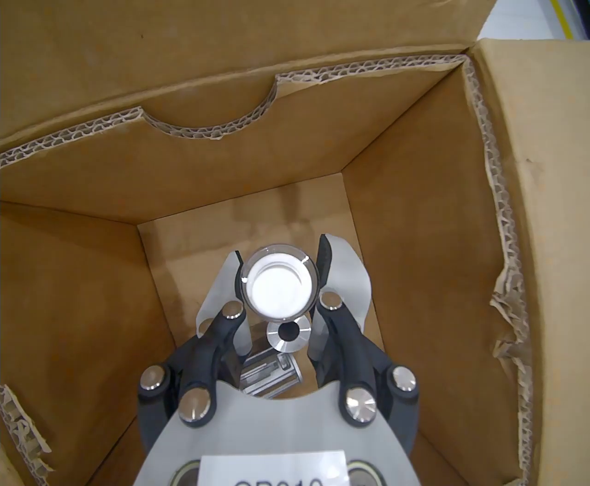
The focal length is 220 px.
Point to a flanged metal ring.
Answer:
(288, 335)

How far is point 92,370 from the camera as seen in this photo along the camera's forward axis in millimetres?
130

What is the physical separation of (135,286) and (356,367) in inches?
7.91

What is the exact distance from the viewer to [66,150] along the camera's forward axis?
82 mm

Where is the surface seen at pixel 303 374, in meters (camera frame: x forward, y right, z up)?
(0.250, 0.017, -0.140)

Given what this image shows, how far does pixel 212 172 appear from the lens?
0.150m

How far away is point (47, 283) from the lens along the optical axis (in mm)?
114

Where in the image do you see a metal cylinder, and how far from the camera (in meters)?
[269, 367], 0.203 meters

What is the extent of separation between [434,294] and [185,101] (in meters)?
0.183

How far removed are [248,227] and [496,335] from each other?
0.206 meters

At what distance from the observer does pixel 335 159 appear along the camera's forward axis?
194mm

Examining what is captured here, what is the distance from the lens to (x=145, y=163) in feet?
0.368

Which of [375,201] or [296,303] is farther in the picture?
[375,201]

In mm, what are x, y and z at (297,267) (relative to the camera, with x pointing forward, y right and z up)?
(104, 4, -9)

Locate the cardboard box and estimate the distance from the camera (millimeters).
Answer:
[277, 151], 144 millimeters

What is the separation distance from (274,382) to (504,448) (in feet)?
0.536

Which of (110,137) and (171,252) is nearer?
(110,137)

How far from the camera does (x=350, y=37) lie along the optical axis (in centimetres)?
7.4

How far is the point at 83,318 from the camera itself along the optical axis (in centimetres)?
13.3
